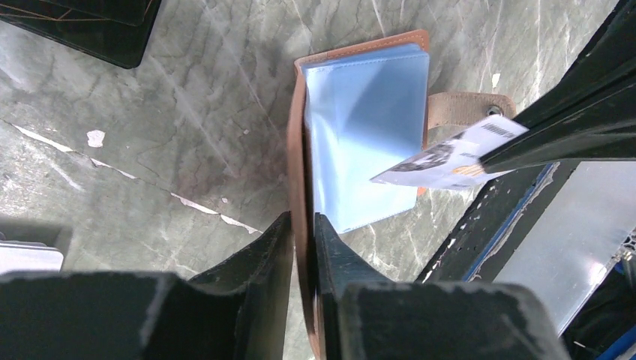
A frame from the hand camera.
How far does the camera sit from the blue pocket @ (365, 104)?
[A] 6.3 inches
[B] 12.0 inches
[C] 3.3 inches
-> A
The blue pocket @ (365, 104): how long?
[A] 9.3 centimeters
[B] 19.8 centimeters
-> A
